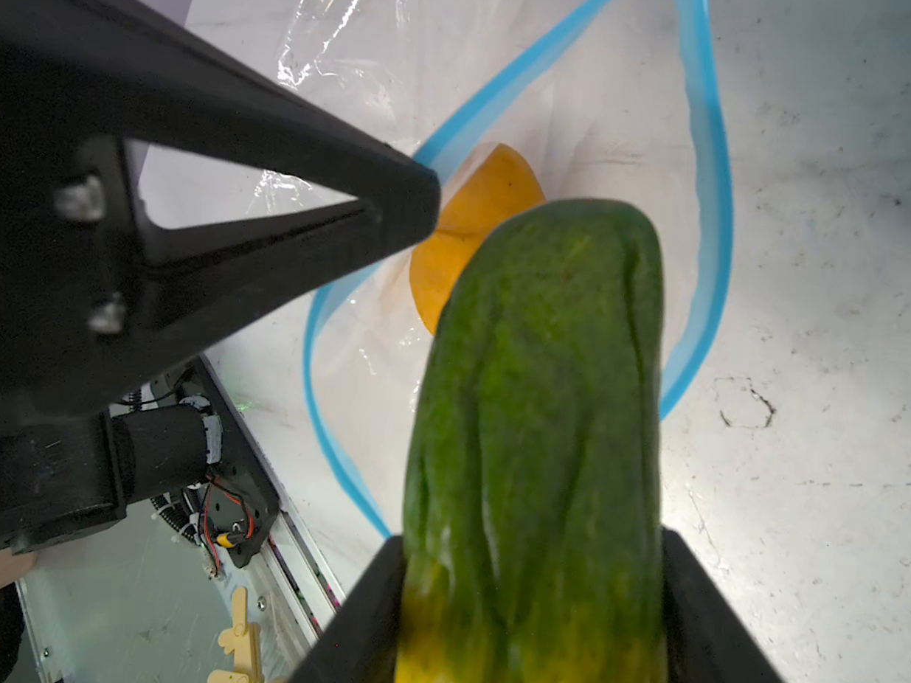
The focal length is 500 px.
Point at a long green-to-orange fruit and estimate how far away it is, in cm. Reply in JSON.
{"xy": [533, 577], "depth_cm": 7.0}
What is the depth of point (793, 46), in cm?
19.4
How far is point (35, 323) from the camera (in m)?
0.077
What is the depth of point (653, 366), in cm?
8.4
